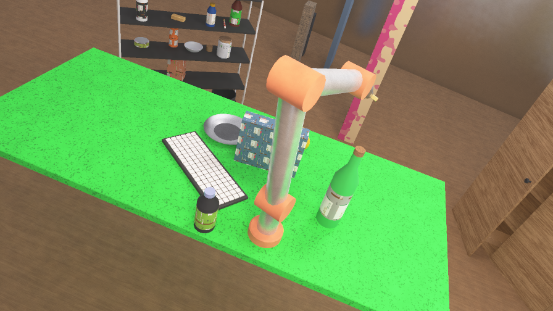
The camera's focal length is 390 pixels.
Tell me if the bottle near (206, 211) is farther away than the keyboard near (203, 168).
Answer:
Nope
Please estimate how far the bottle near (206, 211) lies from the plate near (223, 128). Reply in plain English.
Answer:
My estimate is 50.6 centimeters.
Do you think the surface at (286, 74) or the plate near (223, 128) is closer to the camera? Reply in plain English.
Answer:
The surface at (286, 74).
